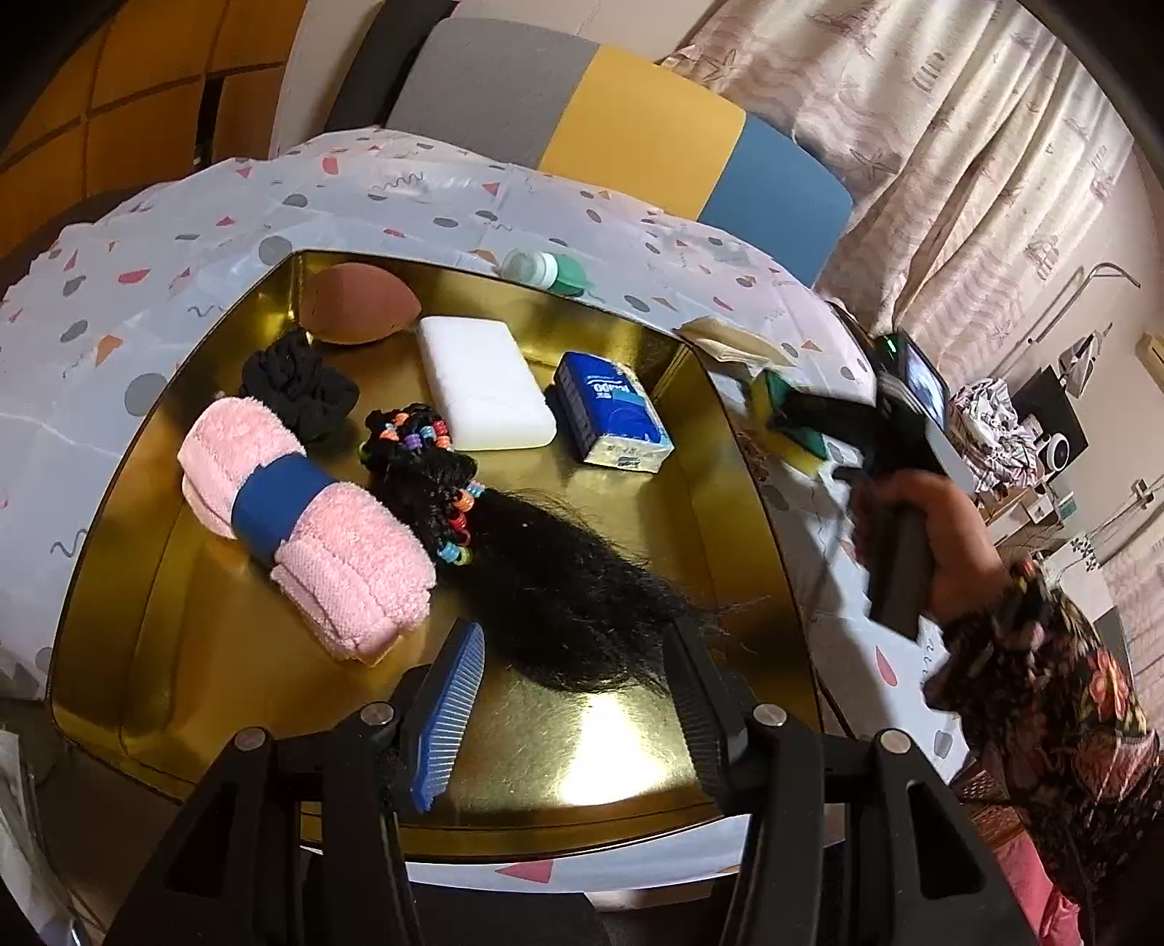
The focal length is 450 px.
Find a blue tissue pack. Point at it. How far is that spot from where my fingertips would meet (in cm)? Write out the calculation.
Where the fingertips would meet: at (571, 624), depth ≈ 13.1 cm
Blue tissue pack: at (612, 418), depth ≈ 23.5 cm
Ahead = object depth − fingertip depth = 23.5 − 13.1 = 10.4 cm
Right of the fingertips ≈ 2.2 cm
Down from the fingertips ≈ -8.3 cm
Straight-line distance = √(ahead² + right² + down²) = √(10.4² + 2.2² + (-8.3)²) = 13.5 cm
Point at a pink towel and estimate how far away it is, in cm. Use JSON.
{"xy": [349, 566], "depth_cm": 13.0}
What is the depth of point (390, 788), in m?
0.061
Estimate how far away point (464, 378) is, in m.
0.216
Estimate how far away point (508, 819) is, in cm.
13.4
